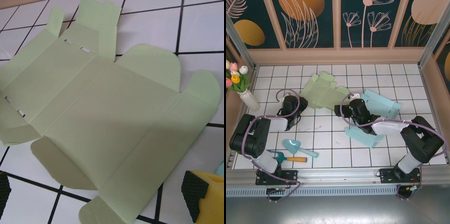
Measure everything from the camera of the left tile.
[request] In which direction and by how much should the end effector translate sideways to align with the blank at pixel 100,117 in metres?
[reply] right by 0.009 m
